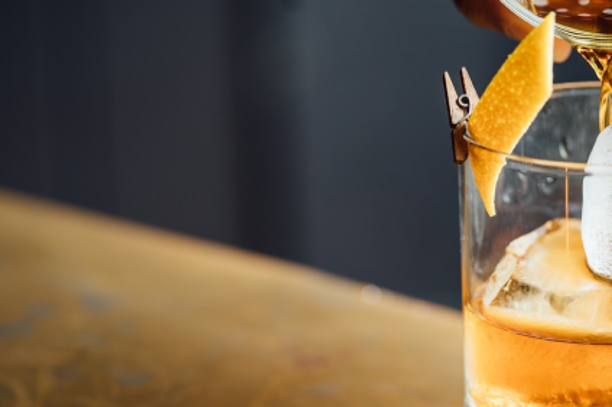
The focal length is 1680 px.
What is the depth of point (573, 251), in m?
0.467
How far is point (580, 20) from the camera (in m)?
0.469
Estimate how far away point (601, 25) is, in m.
0.467
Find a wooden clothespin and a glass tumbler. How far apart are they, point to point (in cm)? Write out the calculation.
Wooden clothespin: pixel (459, 113), depth ≈ 47.8 cm
Glass tumbler: pixel (608, 337), depth ≈ 45.4 cm
Gap across the image ≈ 7.4 cm
Depth gap = 47.8 - 45.4 = 2.4 cm
Total distance = sqrt(gap across the image^2 + depth gap^2) = sqrt(7.4^2 + 2.4^2) = 7.8 cm
